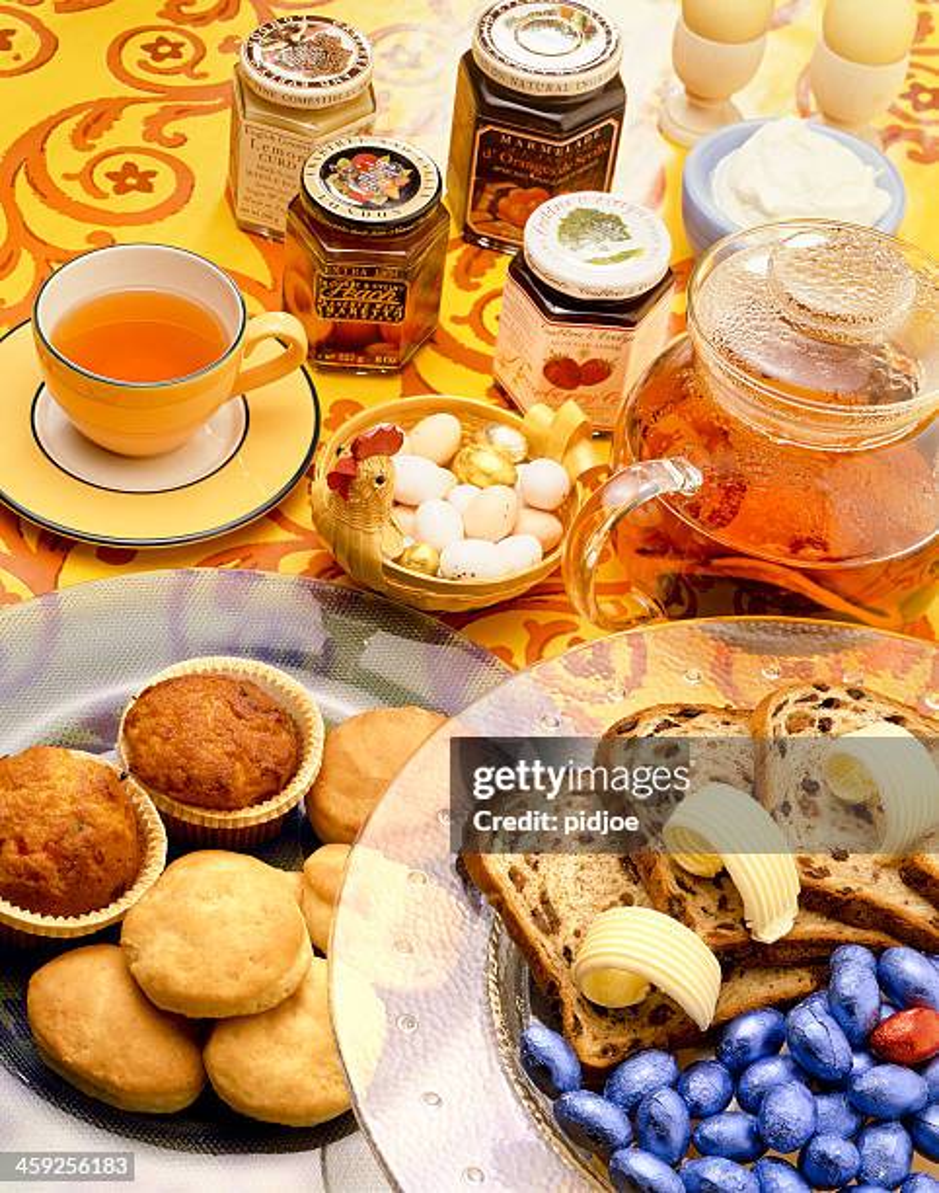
> For a two-finger grasp, how wide is the paper muffin liner located at (256, 813) (cm)? Format: JSON
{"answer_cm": 7.3}
> hey which is further back, the paper muffin liner located at (256, 813) or the white bowl of whipped cream located at (786, 180)
Format: JSON
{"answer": "white bowl of whipped cream"}
> real length of the white bowl of whipped cream located at (786, 180) (cm)? Format: JSON
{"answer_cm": 10.1}
